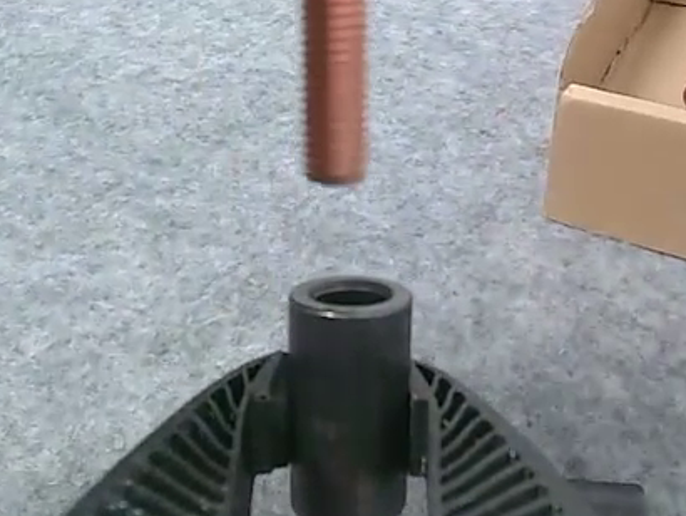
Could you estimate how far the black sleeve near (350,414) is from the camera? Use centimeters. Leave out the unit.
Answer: 12
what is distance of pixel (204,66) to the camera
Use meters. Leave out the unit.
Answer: 0.41
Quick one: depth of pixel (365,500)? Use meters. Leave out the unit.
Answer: 0.12
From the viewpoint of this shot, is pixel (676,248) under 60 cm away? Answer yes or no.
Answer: Yes.
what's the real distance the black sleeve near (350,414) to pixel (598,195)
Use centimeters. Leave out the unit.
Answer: 21
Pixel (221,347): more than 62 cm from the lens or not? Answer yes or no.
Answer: No.
